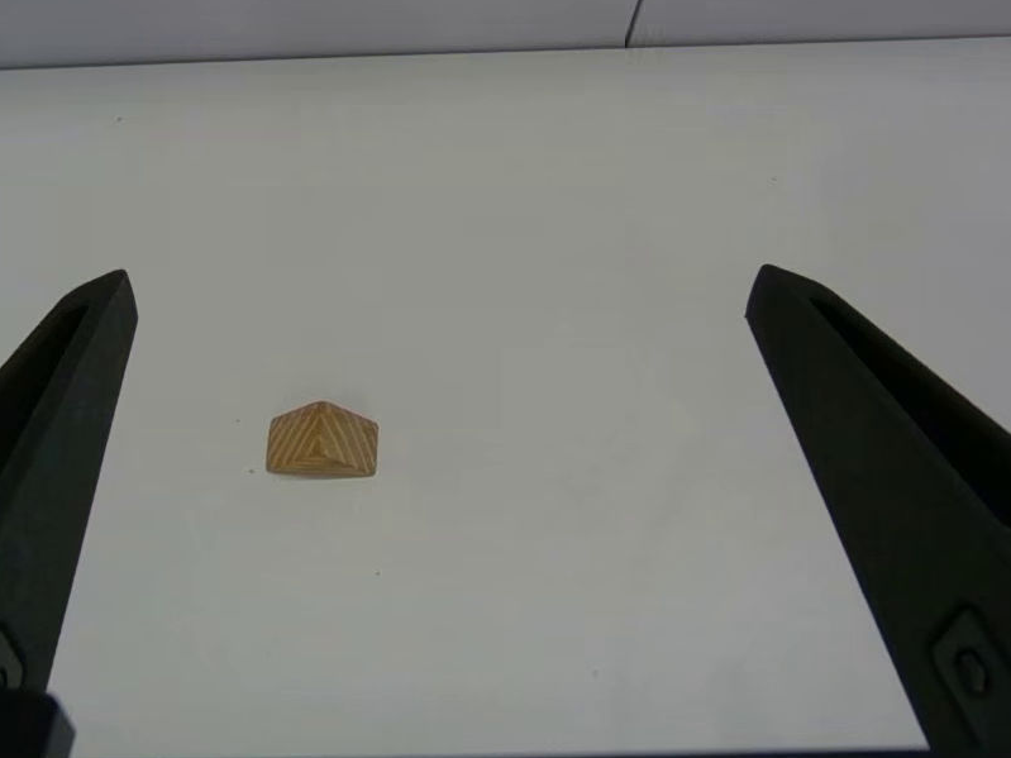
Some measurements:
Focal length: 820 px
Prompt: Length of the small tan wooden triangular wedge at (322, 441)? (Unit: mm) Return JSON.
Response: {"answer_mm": 49}

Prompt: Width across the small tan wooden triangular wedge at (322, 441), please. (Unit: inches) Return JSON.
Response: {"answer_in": 1.3}

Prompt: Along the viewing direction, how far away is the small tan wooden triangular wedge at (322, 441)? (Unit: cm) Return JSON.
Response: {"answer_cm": 34.0}

